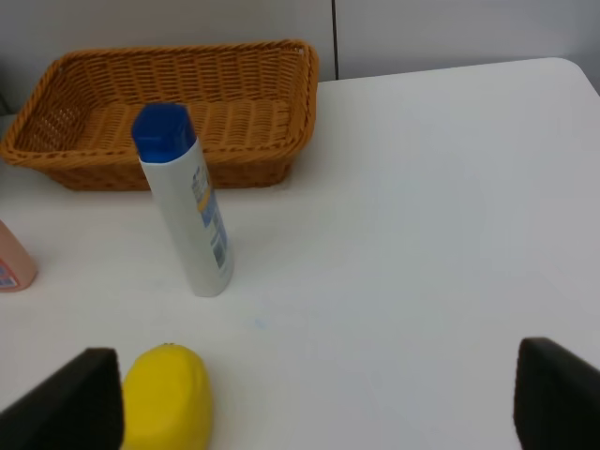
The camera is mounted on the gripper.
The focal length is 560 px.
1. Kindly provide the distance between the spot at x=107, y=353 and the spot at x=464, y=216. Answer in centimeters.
About 43.3 centimeters, straight-line.
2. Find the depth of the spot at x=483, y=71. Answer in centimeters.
Somewhere near 65.1 centimeters.
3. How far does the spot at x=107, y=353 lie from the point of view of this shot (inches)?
Looks like 4.5 inches.
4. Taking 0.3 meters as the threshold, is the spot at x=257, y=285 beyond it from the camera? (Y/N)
Y
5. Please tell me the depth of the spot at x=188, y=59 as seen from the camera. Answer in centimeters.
The camera is 63.5 centimeters from the spot at x=188, y=59.
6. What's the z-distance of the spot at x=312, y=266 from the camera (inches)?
19.0 inches.
